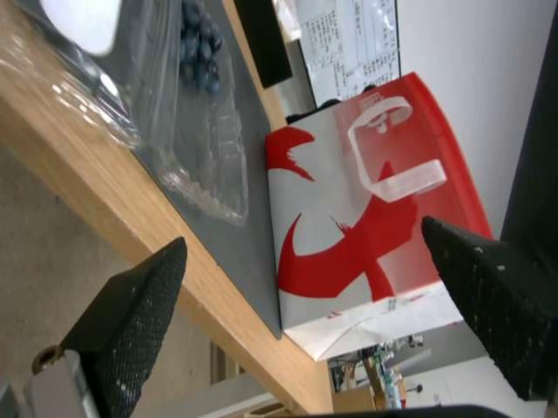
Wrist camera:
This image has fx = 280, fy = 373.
- Farther one, the container @ column 197, row 144 or pixel column 353, row 303? Answer in a sentence.
- Of the container @ column 197, row 144 and pixel column 353, row 303, the one with the larger depth is pixel column 353, row 303.
- Can you tell how far pixel column 485, row 65 is from the camera? In feet, please. Answer in a sentence.
- From where the picture was taken, pixel column 485, row 65 is about 9 ft away.
- i need the depth for pixel column 462, row 114
In feet, please. Answer in a sentence.
- Pixel column 462, row 114 has a depth from the camera of 10 ft.
- So how far away from us is pixel column 527, row 76 in this picture? In feet, please. Answer in a sentence.
- Pixel column 527, row 76 lies at roughly 10 ft from the camera.
